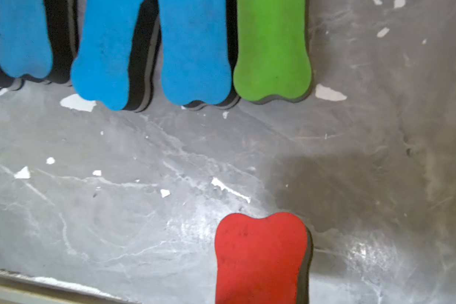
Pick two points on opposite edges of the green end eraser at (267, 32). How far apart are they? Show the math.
Physical size ~ 3.1 cm
Opposite edges: (238, 32), (306, 32)
Apparent size = 306 - 238 = 68 px
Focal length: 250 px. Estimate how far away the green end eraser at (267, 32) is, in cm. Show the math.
Depth = focal length * physical size / apparent size = 250 * 3.1 / 68 = 11.4 cm
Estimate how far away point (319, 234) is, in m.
0.146
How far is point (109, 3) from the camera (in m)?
0.129
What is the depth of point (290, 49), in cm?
11.4
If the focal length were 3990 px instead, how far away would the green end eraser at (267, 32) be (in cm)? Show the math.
Depth = focal length * physical size / apparent size = 3990 * 3.1 / 68 = 181.9 cm
